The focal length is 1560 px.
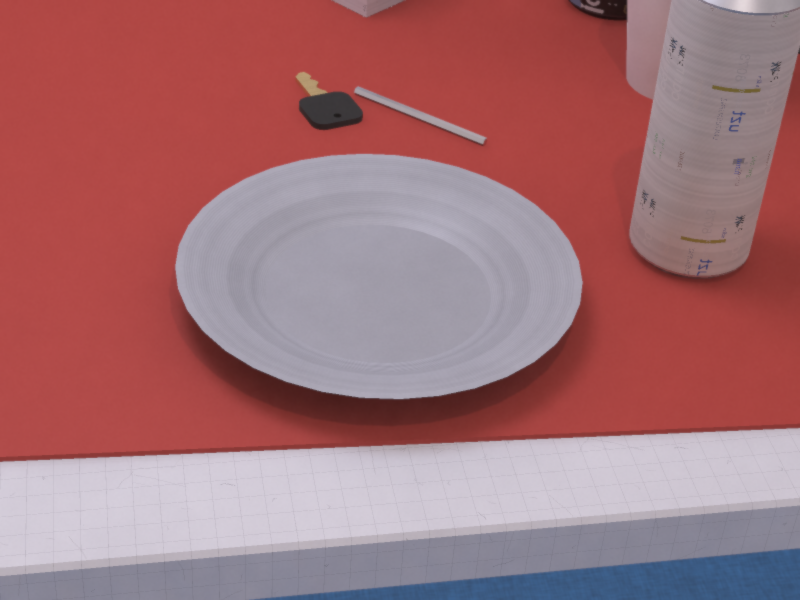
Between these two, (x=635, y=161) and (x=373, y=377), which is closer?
(x=373, y=377)

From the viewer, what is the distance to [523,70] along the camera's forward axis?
809mm

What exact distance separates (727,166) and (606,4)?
242 mm

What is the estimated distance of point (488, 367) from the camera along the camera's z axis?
596mm

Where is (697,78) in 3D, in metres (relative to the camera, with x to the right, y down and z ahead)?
(0.117, -0.087, 0.614)

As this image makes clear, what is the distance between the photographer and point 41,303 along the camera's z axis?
2.081 ft

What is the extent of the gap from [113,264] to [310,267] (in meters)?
0.083

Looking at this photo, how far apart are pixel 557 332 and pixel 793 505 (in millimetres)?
111

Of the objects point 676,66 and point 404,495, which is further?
point 676,66

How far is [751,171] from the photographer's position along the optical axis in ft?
2.096

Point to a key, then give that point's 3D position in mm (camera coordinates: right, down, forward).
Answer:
(327, 106), at (-36, -95, 763)

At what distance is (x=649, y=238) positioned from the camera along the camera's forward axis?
66.9 cm

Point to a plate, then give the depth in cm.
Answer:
[378, 276], 65.5 cm

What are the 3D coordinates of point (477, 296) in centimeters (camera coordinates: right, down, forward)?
(3.2, -0.1, 64.8)

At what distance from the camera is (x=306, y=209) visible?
2.236ft

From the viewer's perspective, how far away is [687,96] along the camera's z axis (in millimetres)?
621

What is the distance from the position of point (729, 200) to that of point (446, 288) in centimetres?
12.3

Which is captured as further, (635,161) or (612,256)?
(635,161)

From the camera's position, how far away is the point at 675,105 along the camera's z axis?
628 millimetres
